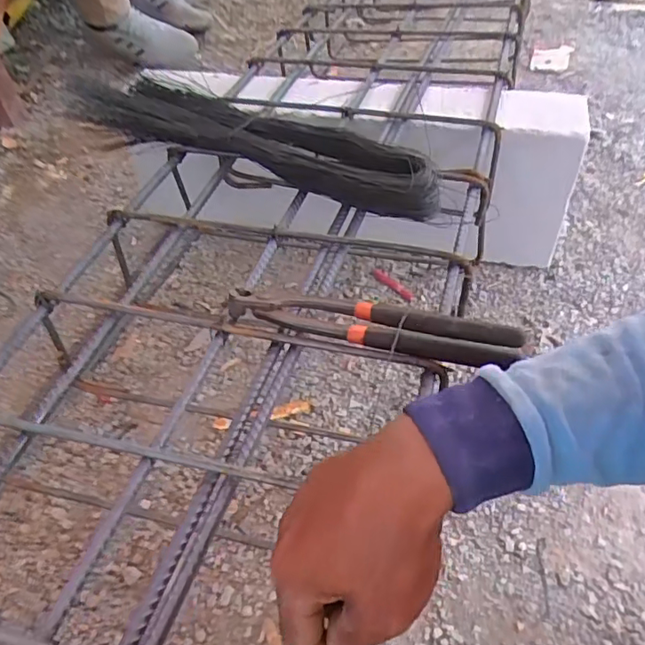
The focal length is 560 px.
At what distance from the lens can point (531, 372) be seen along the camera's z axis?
26.8 centimetres

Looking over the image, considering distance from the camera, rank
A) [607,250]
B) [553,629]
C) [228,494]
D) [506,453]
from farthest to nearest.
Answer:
[607,250] > [553,629] > [228,494] > [506,453]

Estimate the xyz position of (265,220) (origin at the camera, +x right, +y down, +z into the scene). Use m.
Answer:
(-0.084, -0.149, 0.829)

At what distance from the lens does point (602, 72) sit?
1112 millimetres

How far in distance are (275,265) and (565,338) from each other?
396mm

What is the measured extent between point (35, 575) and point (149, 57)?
1183 mm

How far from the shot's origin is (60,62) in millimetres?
1351

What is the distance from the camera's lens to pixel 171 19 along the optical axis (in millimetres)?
1374

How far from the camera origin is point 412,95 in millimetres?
686

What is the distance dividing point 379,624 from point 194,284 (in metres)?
0.60

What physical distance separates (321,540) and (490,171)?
518mm

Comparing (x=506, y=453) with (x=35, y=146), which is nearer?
(x=506, y=453)

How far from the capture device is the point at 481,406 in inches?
10.15

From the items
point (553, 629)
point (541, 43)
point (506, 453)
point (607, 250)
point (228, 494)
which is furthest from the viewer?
point (541, 43)

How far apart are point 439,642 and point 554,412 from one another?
299 mm

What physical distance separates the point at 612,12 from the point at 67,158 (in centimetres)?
129.3

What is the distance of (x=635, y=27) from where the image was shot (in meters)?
1.29

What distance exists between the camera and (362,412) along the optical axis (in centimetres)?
61.6

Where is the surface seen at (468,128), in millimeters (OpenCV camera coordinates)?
(160, -213, 620)

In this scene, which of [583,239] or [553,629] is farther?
[583,239]

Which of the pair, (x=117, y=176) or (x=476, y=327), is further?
(x=117, y=176)

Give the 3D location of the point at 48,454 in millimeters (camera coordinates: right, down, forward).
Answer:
(-299, 144, 616)

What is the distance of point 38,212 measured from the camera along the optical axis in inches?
37.52
